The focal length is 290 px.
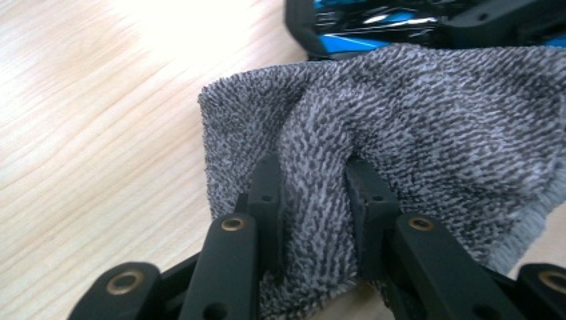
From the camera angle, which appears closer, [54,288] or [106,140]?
[54,288]

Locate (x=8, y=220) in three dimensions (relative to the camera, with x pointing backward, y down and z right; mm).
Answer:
(-137, 29, -131)

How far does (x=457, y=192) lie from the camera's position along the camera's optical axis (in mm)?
75

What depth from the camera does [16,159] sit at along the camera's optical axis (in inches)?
5.93

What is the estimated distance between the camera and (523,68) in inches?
3.00

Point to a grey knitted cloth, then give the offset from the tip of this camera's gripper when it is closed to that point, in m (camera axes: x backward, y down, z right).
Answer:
[413, 140], offset (0.034, -0.013, 0.026)

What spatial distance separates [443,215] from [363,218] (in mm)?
27

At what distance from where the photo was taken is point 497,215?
72 mm

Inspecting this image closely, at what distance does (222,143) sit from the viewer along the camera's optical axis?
10.6 centimetres

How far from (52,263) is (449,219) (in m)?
0.157

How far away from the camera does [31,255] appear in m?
0.129

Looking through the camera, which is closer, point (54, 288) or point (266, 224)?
point (266, 224)

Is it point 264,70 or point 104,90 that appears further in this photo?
point 104,90

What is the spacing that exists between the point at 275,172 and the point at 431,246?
1.69 inches

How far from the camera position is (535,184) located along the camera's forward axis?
0.067m

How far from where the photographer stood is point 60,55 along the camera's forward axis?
179 mm

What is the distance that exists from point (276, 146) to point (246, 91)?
2.2 centimetres

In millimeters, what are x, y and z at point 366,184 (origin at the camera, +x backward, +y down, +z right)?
(-72, 6, 21)
